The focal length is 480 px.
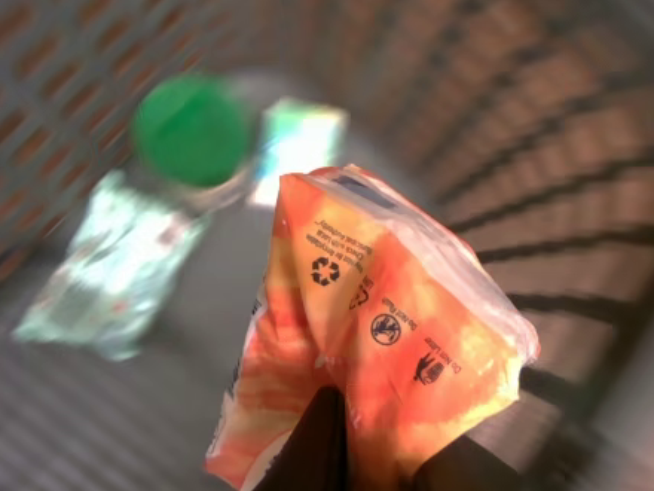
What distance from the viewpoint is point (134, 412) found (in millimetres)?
355

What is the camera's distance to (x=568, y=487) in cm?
13.0

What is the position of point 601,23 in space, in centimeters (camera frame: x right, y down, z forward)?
(10.6, -8.6, 17.6)

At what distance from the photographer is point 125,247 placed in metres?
0.346

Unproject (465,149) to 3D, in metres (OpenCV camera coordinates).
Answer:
(0.090, -0.062, 0.303)

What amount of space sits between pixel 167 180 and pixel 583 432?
264 mm

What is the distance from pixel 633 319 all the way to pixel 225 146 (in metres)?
0.238

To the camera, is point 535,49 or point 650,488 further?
point 650,488

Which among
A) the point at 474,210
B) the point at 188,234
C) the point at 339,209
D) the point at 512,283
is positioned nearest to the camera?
the point at 339,209

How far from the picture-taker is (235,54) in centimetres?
36.5

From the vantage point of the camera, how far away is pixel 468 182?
325mm

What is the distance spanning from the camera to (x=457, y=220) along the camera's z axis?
361 mm

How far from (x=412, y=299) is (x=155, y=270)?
0.983 ft

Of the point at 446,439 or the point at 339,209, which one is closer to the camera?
the point at 446,439

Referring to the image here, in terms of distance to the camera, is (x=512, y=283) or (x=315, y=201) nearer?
(x=315, y=201)

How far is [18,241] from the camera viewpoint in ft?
1.086

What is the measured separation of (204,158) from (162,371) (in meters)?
0.161

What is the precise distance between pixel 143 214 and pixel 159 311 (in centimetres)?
7.1

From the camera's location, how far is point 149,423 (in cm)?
35.5

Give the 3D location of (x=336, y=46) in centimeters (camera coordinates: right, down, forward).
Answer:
(0.7, -13.1, 31.9)

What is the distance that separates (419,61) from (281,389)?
22.3cm

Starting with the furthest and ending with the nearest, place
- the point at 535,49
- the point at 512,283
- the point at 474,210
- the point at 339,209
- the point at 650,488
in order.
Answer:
the point at 650,488 > the point at 474,210 > the point at 512,283 > the point at 535,49 > the point at 339,209

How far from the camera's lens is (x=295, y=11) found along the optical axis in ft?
1.038
